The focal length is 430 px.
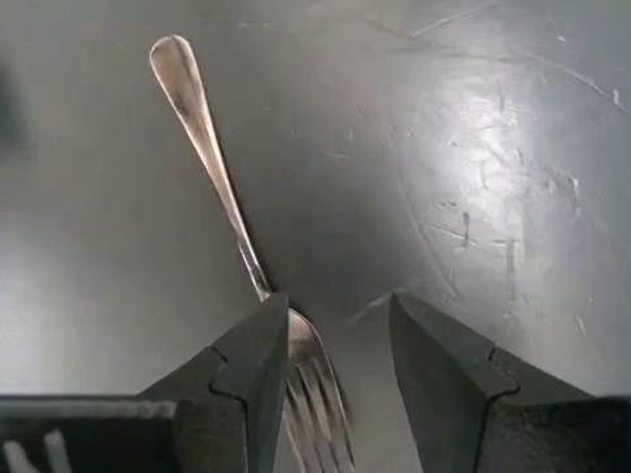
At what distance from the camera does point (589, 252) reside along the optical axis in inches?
5.90

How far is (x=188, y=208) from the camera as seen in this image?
0.550ft

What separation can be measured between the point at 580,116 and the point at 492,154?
0.104 feet

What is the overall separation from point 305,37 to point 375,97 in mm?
36

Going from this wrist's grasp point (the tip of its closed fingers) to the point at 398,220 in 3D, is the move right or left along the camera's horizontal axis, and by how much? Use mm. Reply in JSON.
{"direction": "right", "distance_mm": 24}

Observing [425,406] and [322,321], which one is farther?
[322,321]

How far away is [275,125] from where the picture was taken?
0.164 metres

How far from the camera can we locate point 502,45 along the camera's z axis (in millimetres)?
154

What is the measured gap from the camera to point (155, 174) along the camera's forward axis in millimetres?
169

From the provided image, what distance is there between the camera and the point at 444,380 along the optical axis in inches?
2.91

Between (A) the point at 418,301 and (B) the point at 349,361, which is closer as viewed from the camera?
(A) the point at 418,301

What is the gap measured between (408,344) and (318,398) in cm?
8.2

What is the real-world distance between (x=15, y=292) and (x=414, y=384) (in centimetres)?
17.4

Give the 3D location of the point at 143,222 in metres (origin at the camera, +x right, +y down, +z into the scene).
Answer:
(-0.069, -0.006, 0.170)

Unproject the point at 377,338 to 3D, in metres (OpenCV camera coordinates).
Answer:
(0.023, 0.038, 0.158)

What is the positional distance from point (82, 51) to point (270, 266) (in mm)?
120

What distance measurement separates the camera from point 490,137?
0.154 meters

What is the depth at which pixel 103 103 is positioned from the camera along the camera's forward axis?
6.79 inches

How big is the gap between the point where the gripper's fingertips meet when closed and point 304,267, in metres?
0.054

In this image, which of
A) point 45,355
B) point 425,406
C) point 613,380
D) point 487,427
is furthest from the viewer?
point 45,355

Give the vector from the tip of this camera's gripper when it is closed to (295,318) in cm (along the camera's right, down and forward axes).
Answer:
(-1.4, 1.2, 5.3)

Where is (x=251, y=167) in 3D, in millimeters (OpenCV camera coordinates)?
(-25, -27, 165)

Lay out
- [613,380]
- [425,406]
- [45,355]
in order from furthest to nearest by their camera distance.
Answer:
1. [45,355]
2. [613,380]
3. [425,406]

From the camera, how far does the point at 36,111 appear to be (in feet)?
0.578

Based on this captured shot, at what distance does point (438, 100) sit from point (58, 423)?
15.3 centimetres

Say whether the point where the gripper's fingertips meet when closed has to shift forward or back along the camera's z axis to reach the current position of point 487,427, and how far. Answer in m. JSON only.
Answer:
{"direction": "back", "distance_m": 0.048}

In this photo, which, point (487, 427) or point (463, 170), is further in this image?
point (463, 170)
